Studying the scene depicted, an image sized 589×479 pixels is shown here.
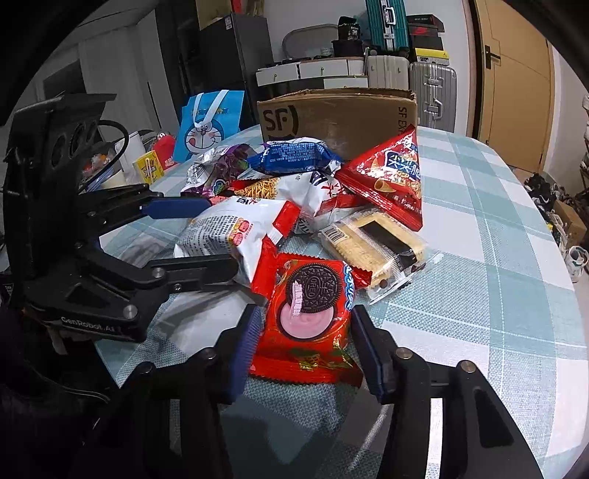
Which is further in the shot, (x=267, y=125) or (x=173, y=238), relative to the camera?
(x=267, y=125)

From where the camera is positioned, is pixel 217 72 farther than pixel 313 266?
Yes

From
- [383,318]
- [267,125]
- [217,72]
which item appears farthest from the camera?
[217,72]

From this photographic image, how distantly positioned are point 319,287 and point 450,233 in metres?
0.148

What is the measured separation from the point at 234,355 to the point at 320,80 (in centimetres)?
211.9

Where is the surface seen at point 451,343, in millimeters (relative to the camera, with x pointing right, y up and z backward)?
(92, -55, -113)

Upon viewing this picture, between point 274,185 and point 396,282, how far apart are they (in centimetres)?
11.3

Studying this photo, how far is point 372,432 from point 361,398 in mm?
21

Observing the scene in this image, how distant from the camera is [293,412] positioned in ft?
0.332

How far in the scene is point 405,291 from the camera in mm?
147

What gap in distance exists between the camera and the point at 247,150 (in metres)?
0.200

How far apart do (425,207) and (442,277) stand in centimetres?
9.5

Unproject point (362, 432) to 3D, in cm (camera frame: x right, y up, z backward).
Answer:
(3.0, -9.1, -8.8)

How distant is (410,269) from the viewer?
0.473ft

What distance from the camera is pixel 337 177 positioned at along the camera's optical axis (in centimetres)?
17.3

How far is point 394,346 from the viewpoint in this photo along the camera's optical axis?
8.1 cm

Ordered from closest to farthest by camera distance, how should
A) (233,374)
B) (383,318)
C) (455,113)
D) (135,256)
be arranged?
(233,374), (383,318), (135,256), (455,113)

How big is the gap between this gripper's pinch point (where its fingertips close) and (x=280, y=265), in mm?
34

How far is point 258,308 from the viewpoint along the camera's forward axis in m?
0.111

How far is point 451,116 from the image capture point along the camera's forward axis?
1134mm

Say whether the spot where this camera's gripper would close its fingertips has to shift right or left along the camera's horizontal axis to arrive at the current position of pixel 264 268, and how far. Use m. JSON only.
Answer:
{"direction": "left", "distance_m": 0.024}

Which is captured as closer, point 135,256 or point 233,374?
point 233,374

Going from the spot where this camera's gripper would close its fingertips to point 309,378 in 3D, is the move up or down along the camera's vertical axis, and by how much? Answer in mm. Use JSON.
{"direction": "down", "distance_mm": 27}

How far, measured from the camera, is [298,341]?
0.104 meters

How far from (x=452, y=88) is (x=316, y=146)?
5.531 ft

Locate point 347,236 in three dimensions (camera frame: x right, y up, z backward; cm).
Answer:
(3.0, 1.4, -16.0)

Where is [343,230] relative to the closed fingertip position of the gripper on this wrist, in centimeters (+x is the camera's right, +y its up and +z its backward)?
(2.7, 5.5, -3.7)
